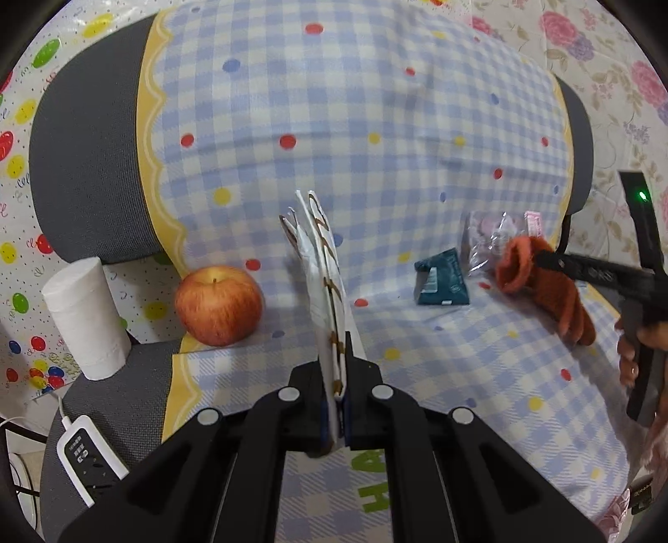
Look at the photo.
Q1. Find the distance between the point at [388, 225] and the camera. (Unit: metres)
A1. 0.248 m

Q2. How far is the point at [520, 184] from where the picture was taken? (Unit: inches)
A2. 10.3 in

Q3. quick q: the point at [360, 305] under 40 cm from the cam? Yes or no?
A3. yes

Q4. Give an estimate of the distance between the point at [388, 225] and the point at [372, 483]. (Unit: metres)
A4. 0.221 m

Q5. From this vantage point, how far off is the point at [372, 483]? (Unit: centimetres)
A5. 12.0 cm

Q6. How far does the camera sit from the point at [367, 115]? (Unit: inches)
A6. 7.1 in

